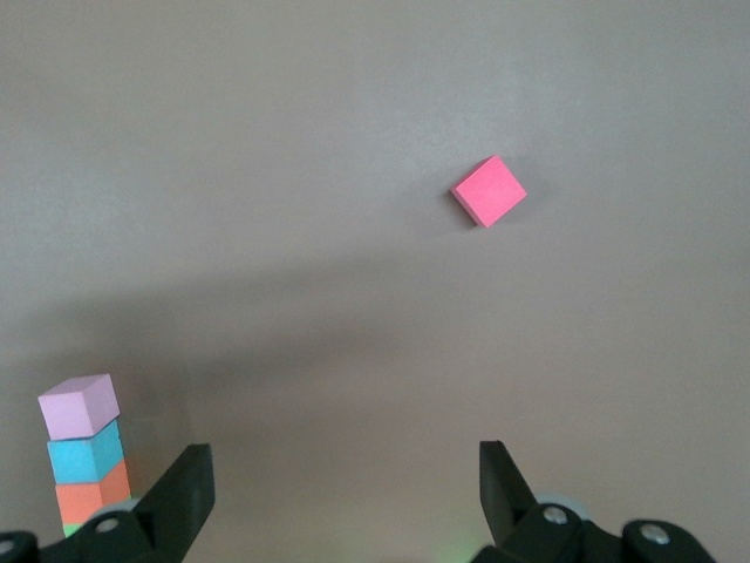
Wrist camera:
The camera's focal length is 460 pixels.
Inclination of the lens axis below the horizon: 79 deg
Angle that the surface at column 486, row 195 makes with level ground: 1 deg
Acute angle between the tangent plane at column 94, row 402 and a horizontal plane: 90 deg
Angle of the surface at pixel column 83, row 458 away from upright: 88 deg
